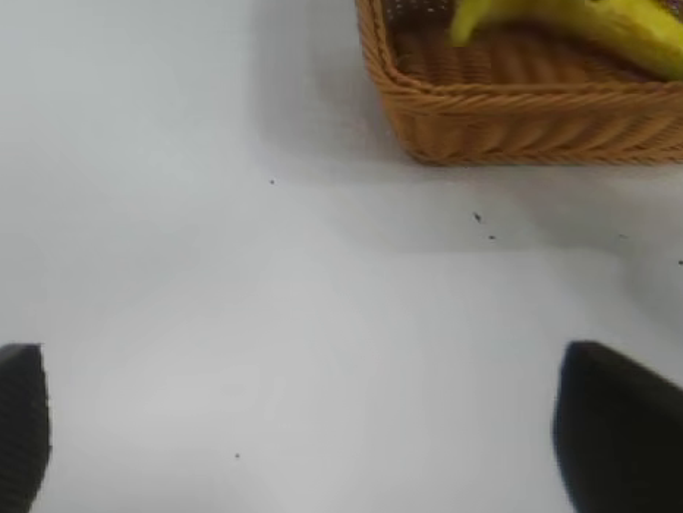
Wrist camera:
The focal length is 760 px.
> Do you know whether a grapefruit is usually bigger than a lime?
Yes, a grapefruit is usually much bigger than a lime.
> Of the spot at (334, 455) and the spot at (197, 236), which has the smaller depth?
spot at (334, 455)
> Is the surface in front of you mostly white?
Yes, the surface is mostly white.
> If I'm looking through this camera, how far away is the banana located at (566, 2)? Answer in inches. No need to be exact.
20
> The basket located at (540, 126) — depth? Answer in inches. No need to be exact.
17
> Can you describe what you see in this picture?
A brown woven basket holding a yellow banana-shaped item sits on a pale surface with a few dark specks, and dark gripper fingers show at the lower edges.
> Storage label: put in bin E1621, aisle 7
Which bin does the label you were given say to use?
Bin E1621
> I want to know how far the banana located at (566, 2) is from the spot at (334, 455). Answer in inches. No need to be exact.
13
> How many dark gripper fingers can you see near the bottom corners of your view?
I can see two dark gripper fingers.
